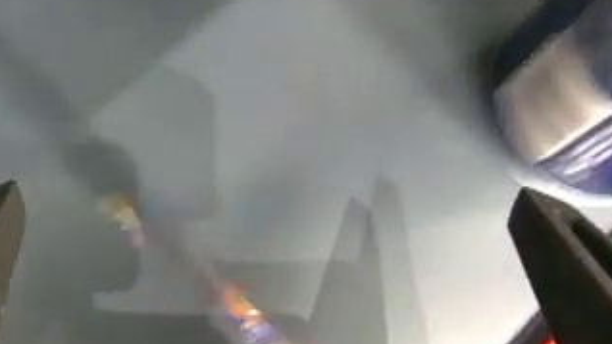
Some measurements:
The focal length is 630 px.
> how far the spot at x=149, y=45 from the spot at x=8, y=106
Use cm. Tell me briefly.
Around 4.8 cm, point to point.
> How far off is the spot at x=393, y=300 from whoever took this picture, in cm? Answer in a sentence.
It's 18.4 cm away.
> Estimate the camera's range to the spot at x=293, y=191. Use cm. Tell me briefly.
Approximately 19.2 cm.
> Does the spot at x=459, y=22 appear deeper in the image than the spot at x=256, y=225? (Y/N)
Y
